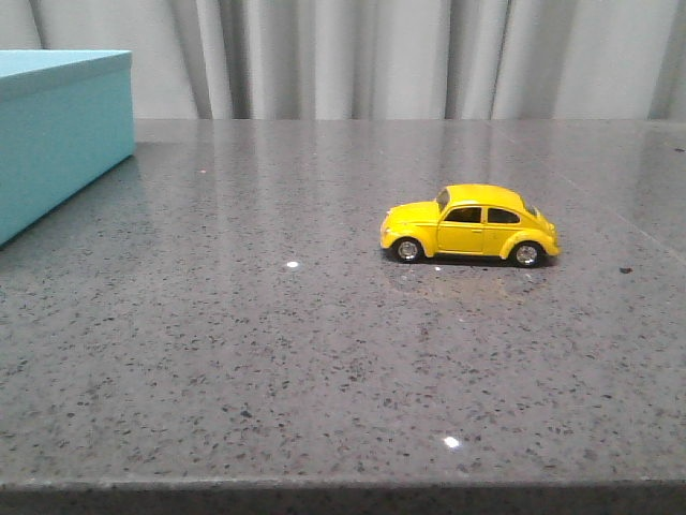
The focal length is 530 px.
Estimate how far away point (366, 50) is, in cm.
79.7
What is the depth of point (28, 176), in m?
0.356
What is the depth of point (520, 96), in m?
0.747
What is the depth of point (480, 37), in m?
0.719
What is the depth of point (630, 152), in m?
0.779
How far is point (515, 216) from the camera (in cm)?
30.4
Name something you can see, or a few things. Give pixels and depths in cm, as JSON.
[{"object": "yellow toy beetle car", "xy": [494, 221], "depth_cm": 30.4}, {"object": "white pleated curtain", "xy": [194, 59], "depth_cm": 79.1}]
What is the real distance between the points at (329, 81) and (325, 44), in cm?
4.7
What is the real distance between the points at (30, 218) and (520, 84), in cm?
63.7
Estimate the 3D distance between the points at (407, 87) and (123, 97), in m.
0.389
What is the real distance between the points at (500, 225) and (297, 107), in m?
0.598
